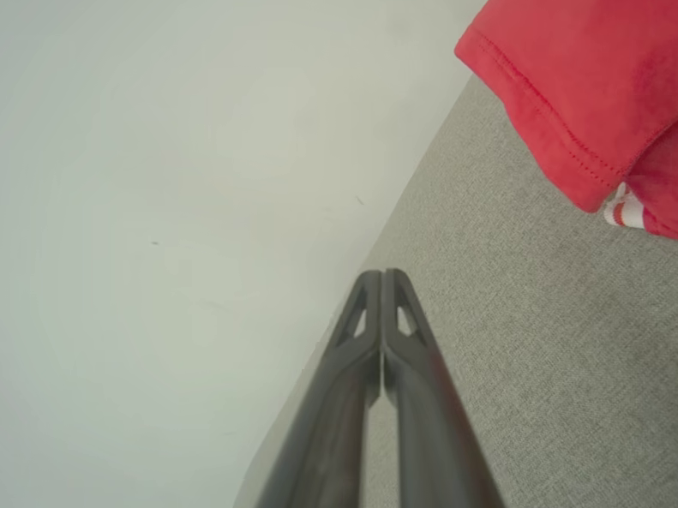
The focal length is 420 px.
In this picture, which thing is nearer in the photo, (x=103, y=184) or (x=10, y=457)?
(x=103, y=184)

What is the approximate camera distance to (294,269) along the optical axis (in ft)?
2.183

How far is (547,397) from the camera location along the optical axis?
0.613 ft

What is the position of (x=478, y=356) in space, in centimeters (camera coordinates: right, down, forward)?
(8.5, 6.2, 24.5)

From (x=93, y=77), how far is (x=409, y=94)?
39.1 centimetres

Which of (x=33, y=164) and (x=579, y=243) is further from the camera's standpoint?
(x=33, y=164)

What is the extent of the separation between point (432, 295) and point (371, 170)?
308 millimetres

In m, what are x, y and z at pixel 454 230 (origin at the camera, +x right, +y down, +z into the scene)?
(0.097, -0.020, 0.345)

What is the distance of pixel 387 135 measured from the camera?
57.7 cm

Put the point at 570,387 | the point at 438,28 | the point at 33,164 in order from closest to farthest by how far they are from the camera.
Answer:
the point at 570,387 → the point at 438,28 → the point at 33,164

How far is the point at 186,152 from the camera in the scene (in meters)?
0.596

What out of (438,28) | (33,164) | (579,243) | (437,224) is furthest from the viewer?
(33,164)

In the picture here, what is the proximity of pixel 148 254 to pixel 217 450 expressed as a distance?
41.8 cm

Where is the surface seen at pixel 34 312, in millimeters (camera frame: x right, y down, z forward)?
(-466, 91, 700)

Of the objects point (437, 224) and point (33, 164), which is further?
point (33, 164)

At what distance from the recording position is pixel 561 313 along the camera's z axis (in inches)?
7.75

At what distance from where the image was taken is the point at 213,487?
87.4 centimetres

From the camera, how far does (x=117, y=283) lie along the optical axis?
0.678 m

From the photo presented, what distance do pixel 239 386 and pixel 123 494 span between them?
382mm

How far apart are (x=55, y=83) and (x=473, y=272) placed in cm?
56.1

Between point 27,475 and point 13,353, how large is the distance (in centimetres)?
31.0

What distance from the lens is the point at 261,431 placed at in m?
0.807

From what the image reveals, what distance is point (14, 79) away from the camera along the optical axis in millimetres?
557
